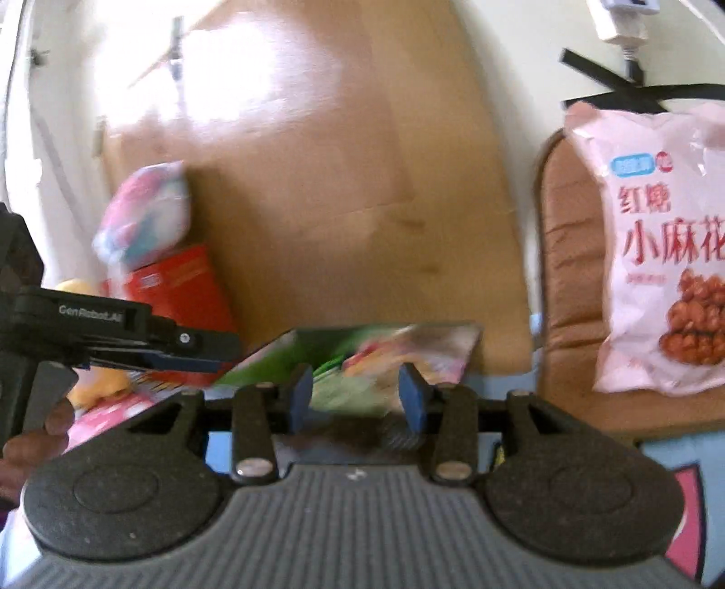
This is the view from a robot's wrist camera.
> Estimate the real-world distance between the brown cushion at pixel x=571, y=271 and the point at x=461, y=444. Roughly is fine.
31 centimeters
> I need to know which is nearer the camera, the point at x=559, y=184 or the point at x=359, y=319.
the point at x=559, y=184
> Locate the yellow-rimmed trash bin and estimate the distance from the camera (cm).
not in the image
